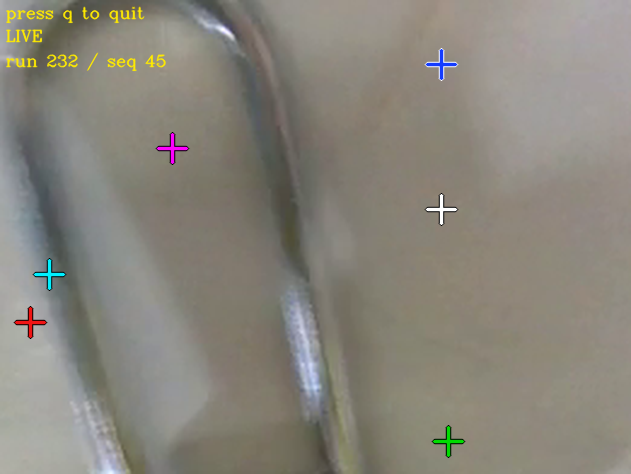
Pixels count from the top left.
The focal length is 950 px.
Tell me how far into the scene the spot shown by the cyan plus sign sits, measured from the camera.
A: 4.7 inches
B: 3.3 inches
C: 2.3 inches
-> B
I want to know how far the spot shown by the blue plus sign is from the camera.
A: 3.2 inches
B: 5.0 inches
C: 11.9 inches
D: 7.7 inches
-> A
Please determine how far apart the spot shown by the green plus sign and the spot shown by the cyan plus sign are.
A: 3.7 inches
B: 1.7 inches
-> B
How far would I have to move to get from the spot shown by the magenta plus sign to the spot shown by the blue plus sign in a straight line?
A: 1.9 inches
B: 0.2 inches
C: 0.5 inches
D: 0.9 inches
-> D
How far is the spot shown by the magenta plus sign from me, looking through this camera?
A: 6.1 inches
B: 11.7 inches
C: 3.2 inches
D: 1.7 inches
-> C
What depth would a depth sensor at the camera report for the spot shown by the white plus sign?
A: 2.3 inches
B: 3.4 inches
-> B
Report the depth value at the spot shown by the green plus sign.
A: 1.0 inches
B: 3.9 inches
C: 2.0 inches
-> B
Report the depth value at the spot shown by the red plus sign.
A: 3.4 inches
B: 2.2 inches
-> A
